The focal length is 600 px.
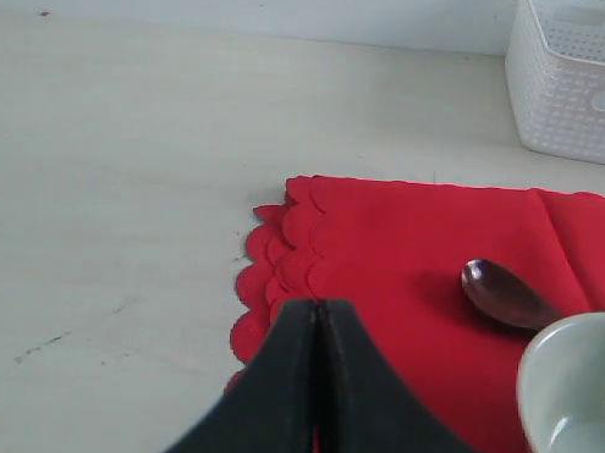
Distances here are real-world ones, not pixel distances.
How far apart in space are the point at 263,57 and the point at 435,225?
297 millimetres

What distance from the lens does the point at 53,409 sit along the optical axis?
29.3 centimetres

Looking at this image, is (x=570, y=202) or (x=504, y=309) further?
(x=570, y=202)

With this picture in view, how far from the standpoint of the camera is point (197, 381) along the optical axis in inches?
12.21

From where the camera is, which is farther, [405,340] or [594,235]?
[594,235]

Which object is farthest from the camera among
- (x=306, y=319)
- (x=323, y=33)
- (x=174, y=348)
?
(x=323, y=33)

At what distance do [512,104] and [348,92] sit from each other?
0.523ft

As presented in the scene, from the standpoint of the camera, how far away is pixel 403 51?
659mm

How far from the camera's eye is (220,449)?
2.73 inches

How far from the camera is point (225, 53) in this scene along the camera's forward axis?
0.61m

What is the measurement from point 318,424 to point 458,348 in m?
0.25

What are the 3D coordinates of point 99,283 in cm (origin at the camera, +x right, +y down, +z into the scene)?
(-11.7, 3.3, 35.5)

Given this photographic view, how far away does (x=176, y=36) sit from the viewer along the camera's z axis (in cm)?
63.5

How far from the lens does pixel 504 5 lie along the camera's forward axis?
632mm

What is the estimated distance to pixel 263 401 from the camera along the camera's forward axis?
0.266ft

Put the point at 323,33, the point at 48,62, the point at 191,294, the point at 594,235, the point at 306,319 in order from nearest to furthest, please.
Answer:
the point at 306,319
the point at 191,294
the point at 594,235
the point at 48,62
the point at 323,33

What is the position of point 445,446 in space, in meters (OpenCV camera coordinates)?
(0.016, 0.025, 0.071)

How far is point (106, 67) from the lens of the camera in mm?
563

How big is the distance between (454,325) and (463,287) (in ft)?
0.08

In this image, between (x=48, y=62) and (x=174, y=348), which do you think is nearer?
(x=174, y=348)

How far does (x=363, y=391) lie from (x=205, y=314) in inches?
10.57

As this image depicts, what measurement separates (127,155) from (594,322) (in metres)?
0.33

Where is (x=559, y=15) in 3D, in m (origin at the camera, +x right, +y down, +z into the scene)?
(0.263, -0.217, 0.603)
